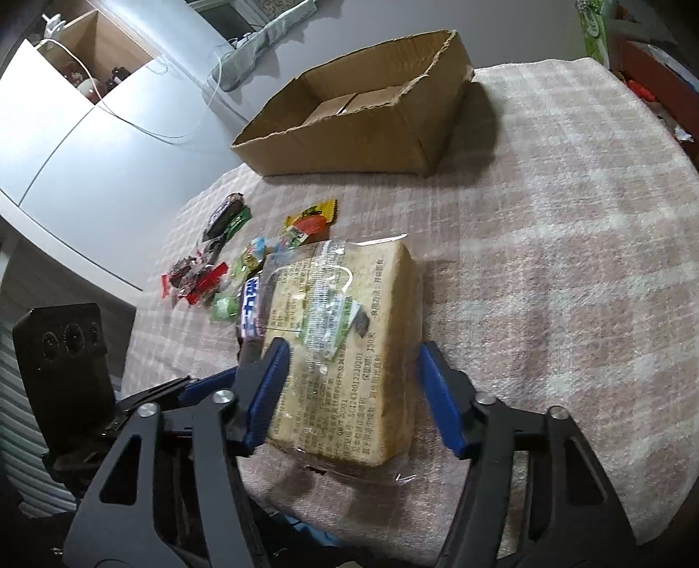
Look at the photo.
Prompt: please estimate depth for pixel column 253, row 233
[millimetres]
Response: 274 millimetres

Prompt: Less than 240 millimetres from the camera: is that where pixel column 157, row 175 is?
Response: No

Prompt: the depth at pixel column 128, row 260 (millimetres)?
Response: 440 millimetres

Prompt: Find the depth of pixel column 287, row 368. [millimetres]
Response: 111 millimetres

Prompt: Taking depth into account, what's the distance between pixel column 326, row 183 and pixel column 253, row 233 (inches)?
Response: 3.8 inches

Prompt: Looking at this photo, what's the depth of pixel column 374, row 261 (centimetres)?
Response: 12.6 centimetres

